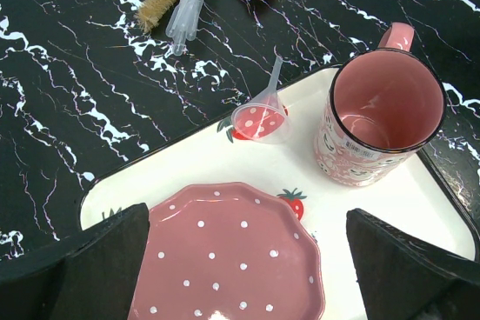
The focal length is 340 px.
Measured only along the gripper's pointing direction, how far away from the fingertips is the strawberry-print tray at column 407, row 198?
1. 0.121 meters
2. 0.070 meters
1
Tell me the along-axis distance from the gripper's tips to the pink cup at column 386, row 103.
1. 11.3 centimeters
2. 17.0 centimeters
2
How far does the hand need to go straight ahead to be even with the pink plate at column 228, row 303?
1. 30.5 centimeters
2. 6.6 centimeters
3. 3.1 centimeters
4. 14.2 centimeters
3
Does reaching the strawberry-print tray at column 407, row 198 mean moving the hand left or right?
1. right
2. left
1
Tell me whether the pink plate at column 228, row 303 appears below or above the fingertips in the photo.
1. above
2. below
2
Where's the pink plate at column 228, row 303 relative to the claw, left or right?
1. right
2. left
2
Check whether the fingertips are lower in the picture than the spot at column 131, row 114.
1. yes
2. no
1
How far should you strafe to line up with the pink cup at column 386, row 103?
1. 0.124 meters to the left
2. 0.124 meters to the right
2
